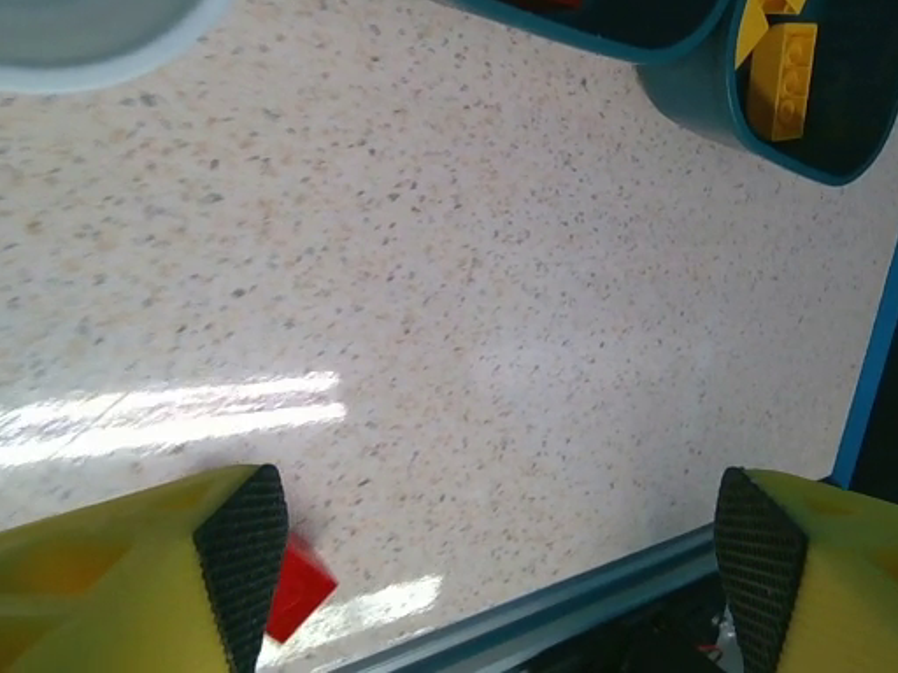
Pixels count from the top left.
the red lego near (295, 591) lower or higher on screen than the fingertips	lower
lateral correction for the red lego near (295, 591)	8 cm left
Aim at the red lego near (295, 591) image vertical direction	down
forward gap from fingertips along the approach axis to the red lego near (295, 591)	11 cm
